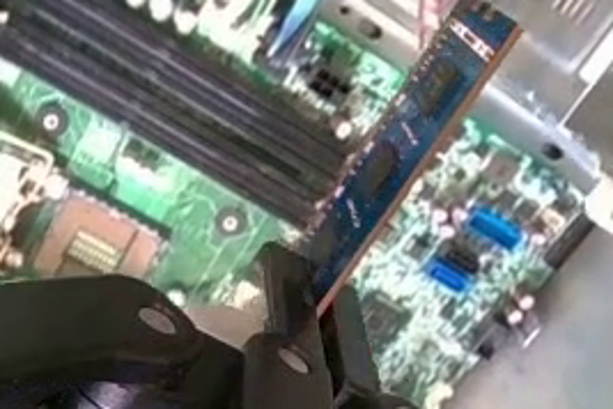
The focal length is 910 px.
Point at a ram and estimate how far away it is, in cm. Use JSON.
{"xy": [416, 113], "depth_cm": 14.4}
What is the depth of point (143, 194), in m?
0.341
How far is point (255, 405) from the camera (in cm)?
11.1
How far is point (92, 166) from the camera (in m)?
0.336
